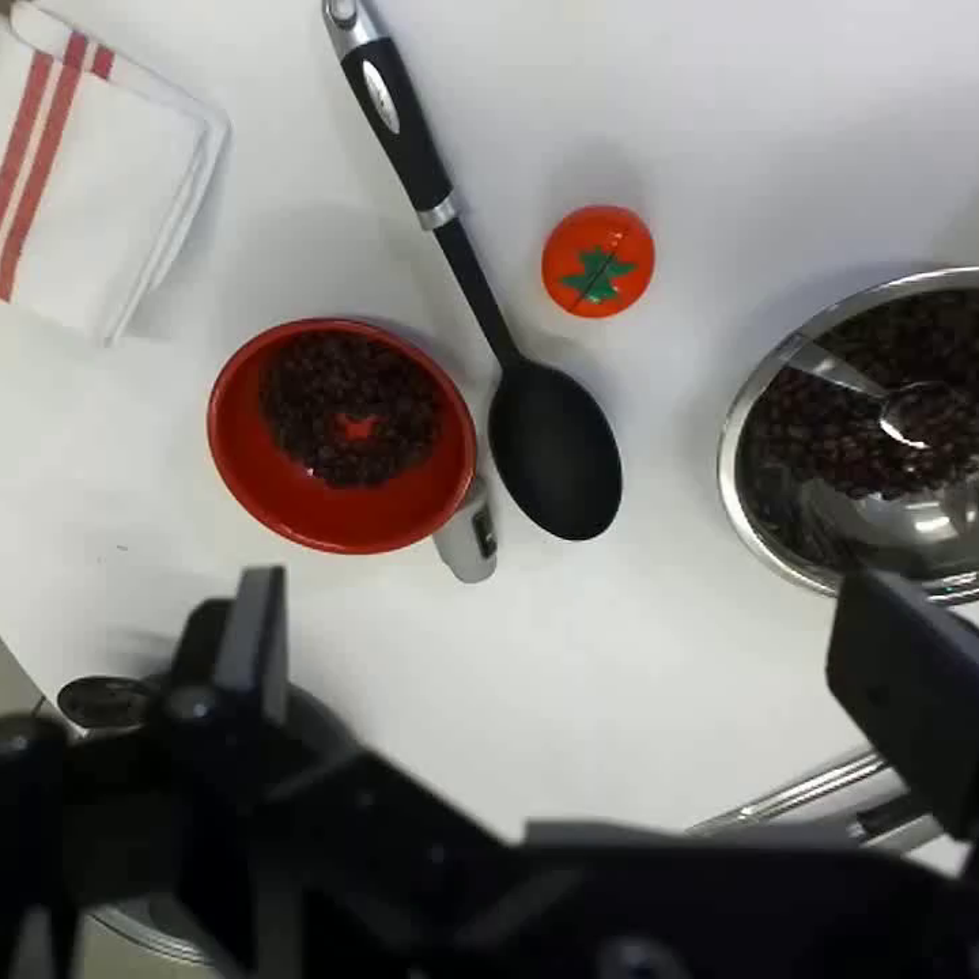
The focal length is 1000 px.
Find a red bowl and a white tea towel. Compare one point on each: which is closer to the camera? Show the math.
Red bowl: pixel (346, 521), depth ≈ 65.1 cm
White tea towel: pixel (74, 165), depth ≈ 54.5 cm
Depths: 54.5 < 65.1
Closer to the camera: white tea towel
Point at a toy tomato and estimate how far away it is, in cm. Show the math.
Position in the image: (600, 253)
Edge pixels: (598, 205), (598, 317)
Apparent span = 317 − 205 = 112 px
Physical span ≈ 5.7 cm
Depth = focal length × physical span ÷ apparent span = 1000 × 5.7 ÷ 112 = 50.9 cm
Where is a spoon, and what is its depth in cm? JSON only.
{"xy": [551, 437], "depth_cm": 58.4}
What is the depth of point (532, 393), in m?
0.579
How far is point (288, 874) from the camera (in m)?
0.095
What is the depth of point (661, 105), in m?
0.507
